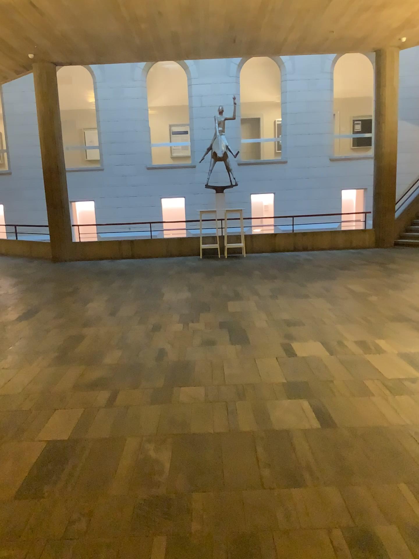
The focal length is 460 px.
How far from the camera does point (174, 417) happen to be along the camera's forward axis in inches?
129

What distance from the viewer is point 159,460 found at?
2734mm

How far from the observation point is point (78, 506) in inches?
92.7

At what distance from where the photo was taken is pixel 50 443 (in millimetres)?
2965

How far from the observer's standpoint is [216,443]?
2.90 m

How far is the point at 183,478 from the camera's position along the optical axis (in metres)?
2.56

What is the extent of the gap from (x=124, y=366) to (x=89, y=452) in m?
1.42

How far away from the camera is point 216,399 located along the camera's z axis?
3.53m

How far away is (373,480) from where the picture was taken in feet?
8.12

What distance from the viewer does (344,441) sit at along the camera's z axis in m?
2.87

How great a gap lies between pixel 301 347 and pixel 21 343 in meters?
2.93

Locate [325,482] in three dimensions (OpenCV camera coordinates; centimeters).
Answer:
(62, 112, 247)

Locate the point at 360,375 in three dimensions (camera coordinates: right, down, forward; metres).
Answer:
(1.26, 0.85, 3.84)

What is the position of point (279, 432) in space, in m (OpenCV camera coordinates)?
(0.46, 1.03, 3.00)

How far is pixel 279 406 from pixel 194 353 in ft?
4.50

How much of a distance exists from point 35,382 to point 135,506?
1959 mm
